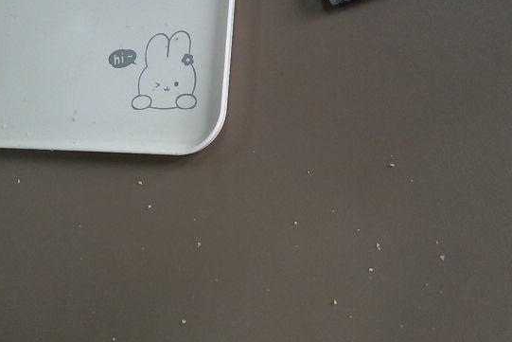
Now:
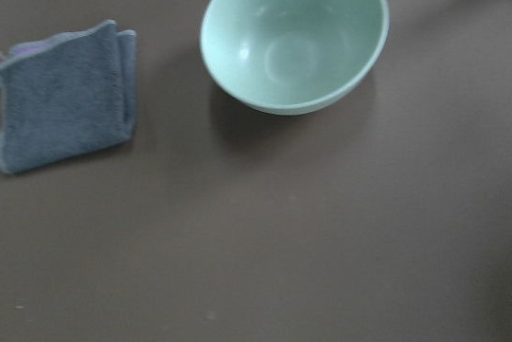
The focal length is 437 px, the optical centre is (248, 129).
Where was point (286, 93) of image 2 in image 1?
out of view
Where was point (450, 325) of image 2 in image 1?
out of view
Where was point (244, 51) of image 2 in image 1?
out of view
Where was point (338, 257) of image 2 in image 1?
out of view
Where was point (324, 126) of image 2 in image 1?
out of view
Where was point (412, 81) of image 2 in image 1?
out of view
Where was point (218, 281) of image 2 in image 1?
out of view
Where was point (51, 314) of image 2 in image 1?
[440, 172]
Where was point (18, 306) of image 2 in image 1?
[386, 165]
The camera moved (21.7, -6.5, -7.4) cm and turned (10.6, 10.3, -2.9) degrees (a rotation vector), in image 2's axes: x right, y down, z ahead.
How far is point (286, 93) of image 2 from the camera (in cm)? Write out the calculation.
Match in image 1: out of view, so can't triangulate
Estimated depth: about 34.6 cm
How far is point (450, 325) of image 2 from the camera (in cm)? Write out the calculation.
Match in image 1: out of view, so can't triangulate
Estimated depth: about 28.4 cm
